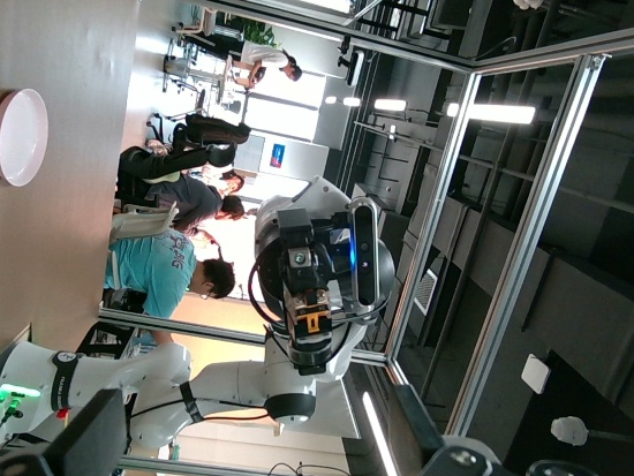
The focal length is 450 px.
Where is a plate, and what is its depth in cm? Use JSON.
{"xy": [20, 134], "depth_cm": 84.3}
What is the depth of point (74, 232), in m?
1.260
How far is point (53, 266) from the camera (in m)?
1.149
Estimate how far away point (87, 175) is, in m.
1.273
